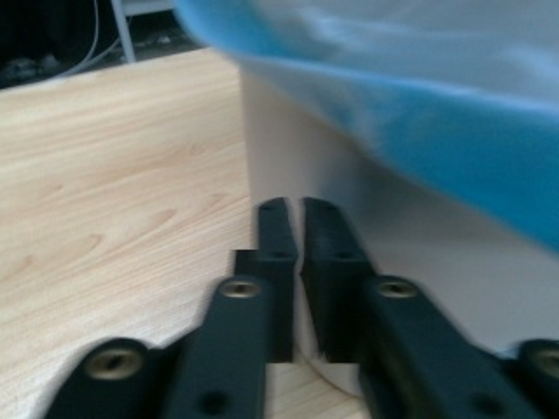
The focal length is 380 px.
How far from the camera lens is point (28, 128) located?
31.5cm

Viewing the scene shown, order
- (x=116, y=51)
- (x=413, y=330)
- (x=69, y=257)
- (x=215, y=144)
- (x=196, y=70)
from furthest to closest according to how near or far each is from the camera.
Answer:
(x=116, y=51) → (x=196, y=70) → (x=215, y=144) → (x=69, y=257) → (x=413, y=330)

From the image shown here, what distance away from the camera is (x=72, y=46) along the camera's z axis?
1.62m

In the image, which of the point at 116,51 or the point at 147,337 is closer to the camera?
the point at 147,337

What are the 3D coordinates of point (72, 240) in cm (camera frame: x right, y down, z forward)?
(-13.3, 2.0, 23.6)

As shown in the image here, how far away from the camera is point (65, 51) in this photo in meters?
1.64

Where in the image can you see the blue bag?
(498, 149)

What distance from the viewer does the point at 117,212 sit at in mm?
254

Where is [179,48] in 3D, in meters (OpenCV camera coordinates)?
(-0.475, -0.763, 1.760)

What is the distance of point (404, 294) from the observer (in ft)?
0.24

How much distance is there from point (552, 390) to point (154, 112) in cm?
34.2

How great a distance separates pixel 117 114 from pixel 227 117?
0.10 meters

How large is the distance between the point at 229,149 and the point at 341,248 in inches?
9.28

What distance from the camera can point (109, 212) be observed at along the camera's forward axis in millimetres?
254

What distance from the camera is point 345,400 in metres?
0.18

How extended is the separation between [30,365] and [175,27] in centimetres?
190.8

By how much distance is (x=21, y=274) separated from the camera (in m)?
0.22

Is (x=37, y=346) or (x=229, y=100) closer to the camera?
(x=37, y=346)
